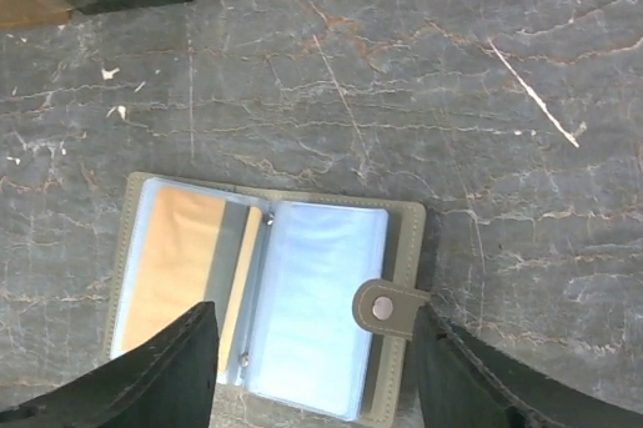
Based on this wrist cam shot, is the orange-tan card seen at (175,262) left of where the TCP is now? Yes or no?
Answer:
Yes.
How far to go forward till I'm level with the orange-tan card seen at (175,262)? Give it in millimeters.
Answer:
84
